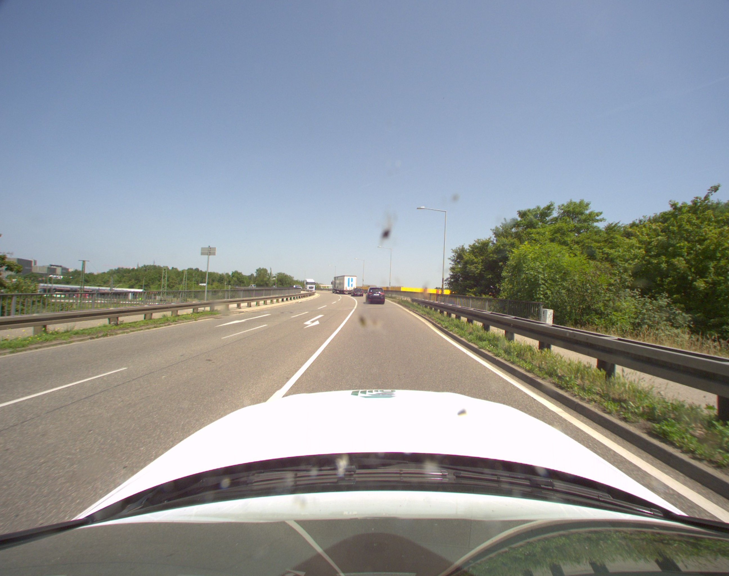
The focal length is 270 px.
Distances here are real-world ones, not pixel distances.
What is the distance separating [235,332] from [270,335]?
5.05 ft

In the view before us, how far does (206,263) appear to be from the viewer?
14.0 m

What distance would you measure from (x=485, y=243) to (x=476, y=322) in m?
15.0

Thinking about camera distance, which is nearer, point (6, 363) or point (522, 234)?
point (6, 363)

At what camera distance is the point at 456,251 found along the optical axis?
2522 centimetres

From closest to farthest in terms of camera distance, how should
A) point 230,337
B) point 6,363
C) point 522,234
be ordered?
point 6,363, point 230,337, point 522,234

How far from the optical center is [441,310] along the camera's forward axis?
38.6ft

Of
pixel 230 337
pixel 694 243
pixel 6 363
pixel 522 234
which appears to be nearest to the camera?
pixel 6 363

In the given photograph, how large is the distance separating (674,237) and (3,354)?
20122 millimetres

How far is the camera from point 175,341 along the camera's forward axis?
7.86 m

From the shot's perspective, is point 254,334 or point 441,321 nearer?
point 254,334

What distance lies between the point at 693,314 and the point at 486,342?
8061 millimetres

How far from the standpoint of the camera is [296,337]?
8.48 m

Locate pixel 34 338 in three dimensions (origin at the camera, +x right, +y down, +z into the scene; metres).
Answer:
(-8.62, 1.33, 7.01)

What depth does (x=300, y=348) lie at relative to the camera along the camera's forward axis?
7026 mm

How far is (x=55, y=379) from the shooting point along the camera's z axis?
4.63 metres

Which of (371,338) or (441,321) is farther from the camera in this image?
(441,321)

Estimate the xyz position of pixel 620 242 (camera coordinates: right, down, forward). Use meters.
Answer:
(15.34, -2.66, 16.67)

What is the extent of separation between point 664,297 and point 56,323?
18.3 meters

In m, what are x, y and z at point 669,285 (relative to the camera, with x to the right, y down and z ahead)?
(12.59, -0.03, 11.45)

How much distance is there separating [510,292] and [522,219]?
1371 centimetres

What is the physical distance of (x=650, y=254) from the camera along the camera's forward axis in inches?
418

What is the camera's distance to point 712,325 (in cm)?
957
